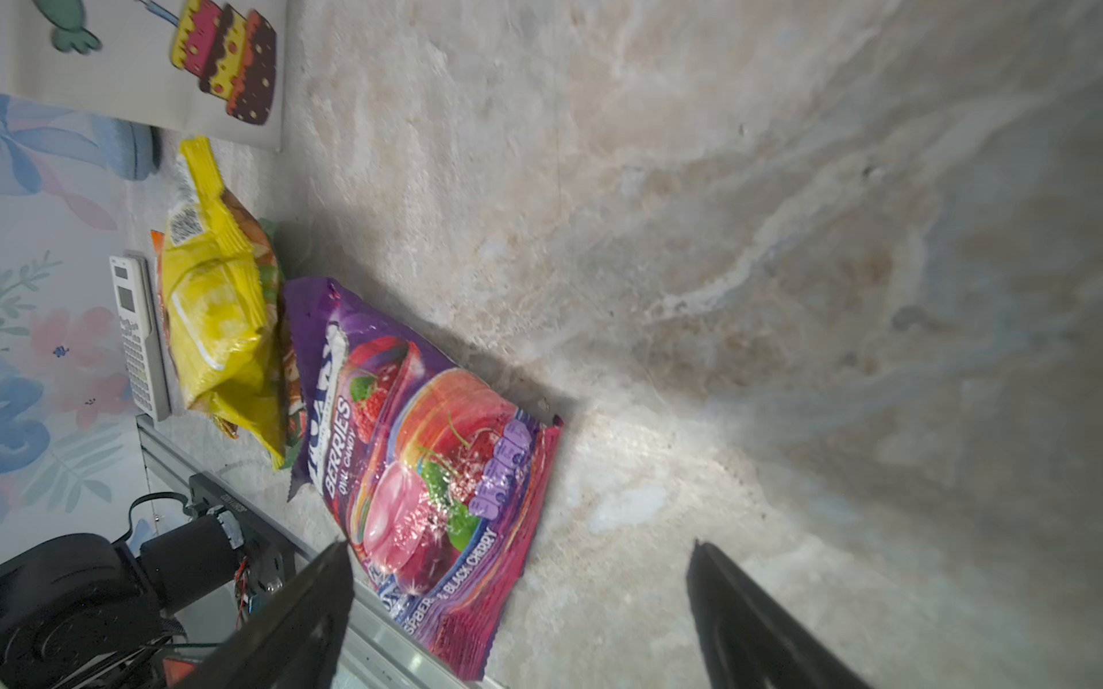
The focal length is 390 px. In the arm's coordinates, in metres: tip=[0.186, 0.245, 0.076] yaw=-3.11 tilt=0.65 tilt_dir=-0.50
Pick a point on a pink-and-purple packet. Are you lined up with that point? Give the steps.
Pink-and-purple packet: pixel (427, 463)
Going straight down, the gripper lands at: (621, 464)
Gap right in the image: about -0.068 m
Gap up in the image: about -0.003 m
Image right, in the arm's axes = (cos(yaw), sin(yaw)) = (cos(-3.11), sin(-3.11)) = (-1.000, -0.032)
Image up, in the arm's axes = (-sin(yaw), cos(yaw)) = (0.032, -1.000)
Move = gap right * image right + gap up * image up = -0.068 * (-1.000, -0.032) + (-0.003) * (0.032, -1.000) = (0.068, 0.005) m
Goal = tip + move = (0.186, 0.245) + (0.068, 0.005) = (0.254, 0.250) m
Distance to move = sqrt(0.068^2 + 0.005^2) = 0.068 m
Lined up (within 0.02 m)? 0.068 >= 0.02, so no
